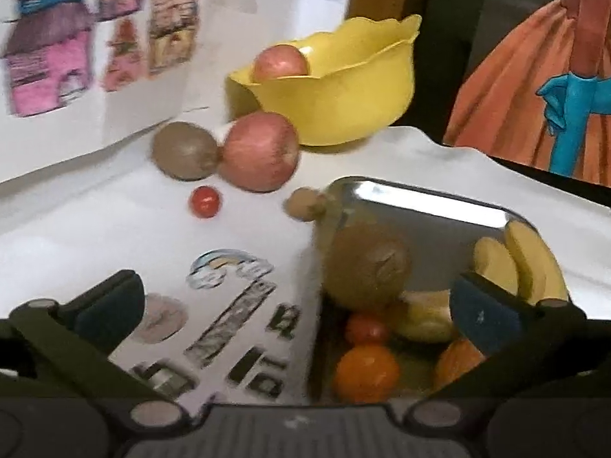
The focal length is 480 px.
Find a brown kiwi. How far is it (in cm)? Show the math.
Location: (187, 152)
Endpoints: (152, 140), (218, 162)
Size in the image = √((218 - 152)² + (162 - 140)²) = 70 px
Real size ≈ 6.3 cm
Distance from the camera = focal length × real size / size in the image = 480 × 6.3 / 70 = 43.2 cm
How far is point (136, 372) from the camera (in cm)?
21.8
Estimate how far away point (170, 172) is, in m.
0.408
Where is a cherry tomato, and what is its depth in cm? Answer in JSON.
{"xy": [363, 327], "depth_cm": 26.0}
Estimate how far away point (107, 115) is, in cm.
35.5
